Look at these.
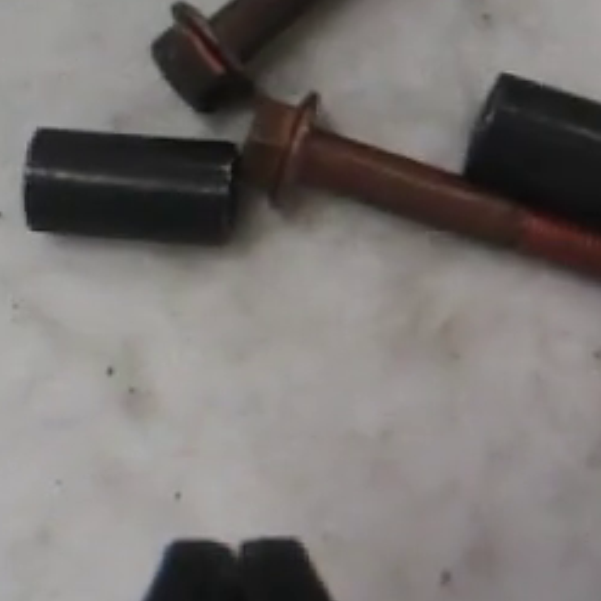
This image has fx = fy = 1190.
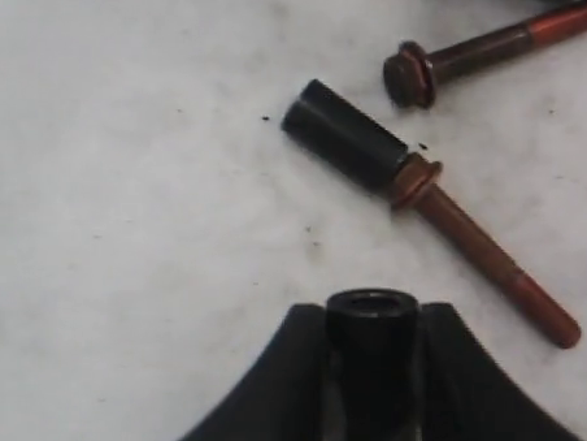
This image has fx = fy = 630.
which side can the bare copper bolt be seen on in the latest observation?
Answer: right
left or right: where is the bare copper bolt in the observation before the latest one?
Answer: left
